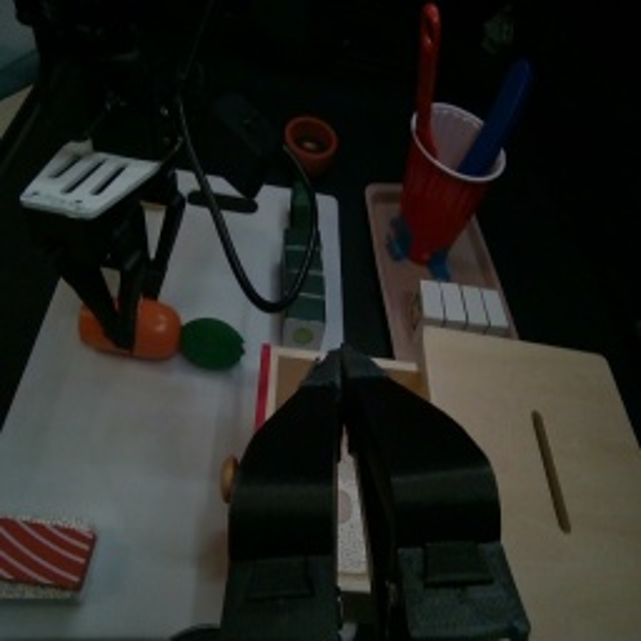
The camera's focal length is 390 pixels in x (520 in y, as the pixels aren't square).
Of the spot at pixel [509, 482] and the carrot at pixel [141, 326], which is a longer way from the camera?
The carrot at pixel [141, 326]

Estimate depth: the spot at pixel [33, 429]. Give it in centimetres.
30.1 centimetres

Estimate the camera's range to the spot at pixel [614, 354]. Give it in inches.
18.7 inches

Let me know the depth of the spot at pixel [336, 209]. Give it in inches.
20.0 inches

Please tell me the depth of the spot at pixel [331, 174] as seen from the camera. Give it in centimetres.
54.8 centimetres

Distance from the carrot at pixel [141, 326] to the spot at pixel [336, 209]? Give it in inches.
10.7 inches

